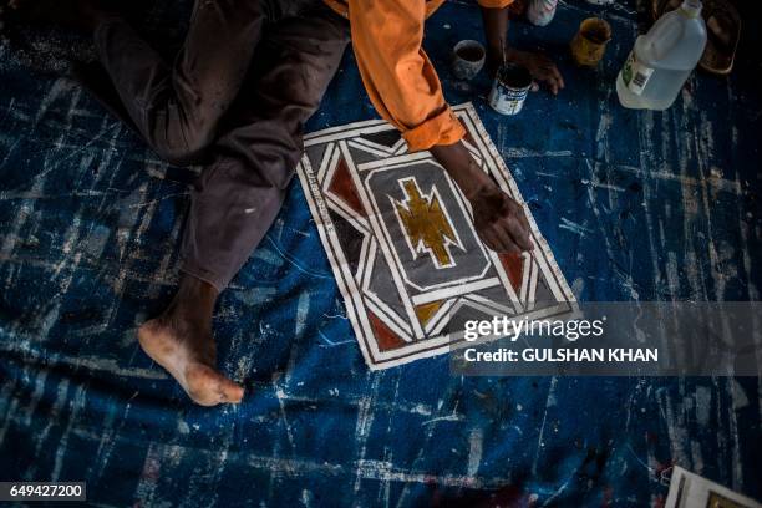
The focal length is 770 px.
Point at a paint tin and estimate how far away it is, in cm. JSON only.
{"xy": [509, 89], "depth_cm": 153.3}
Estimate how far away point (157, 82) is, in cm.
135.7
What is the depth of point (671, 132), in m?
1.634
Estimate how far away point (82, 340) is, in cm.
135.2
